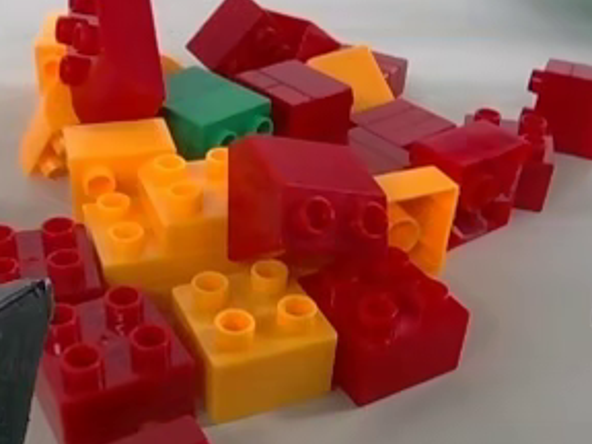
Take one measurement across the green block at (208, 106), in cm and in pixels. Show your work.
Physical size ≈ 3.0 cm
Edge pixels: (166, 121), (251, 91)
Apparent size = √((251 − 166)² + (121 − 91)²) = 90 px
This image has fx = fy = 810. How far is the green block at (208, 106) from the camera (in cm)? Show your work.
Distance = focal length × physical size ÷ apparent size = 810 × 3.0 ÷ 90 = 27.0 cm
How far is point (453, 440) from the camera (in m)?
0.198
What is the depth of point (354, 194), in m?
0.193
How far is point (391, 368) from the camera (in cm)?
19.6
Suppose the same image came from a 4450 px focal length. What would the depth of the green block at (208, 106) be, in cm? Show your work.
Distance = focal length × physical size ÷ apparent size = 4450 × 3.0 ÷ 90 = 148.3 cm
